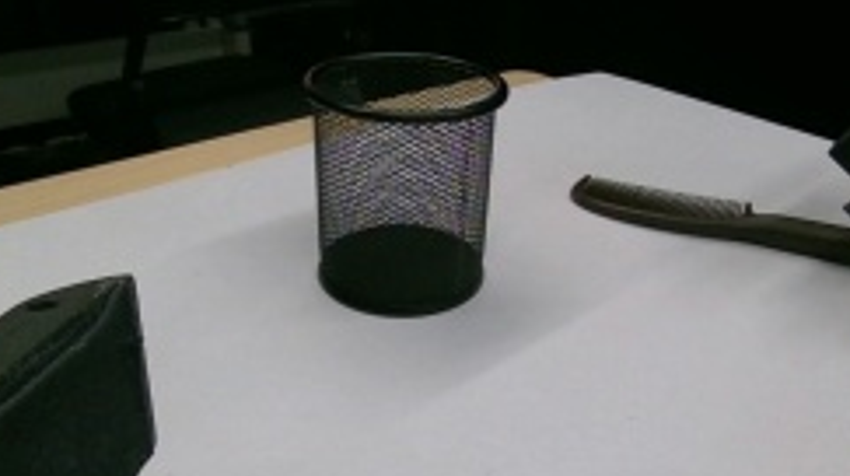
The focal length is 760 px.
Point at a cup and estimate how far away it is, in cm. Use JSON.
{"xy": [400, 229], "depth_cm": 33.1}
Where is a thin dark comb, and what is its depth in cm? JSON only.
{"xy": [680, 211], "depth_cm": 44.3}
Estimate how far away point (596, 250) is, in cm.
42.2
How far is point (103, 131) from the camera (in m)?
1.169
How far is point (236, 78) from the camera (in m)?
1.335
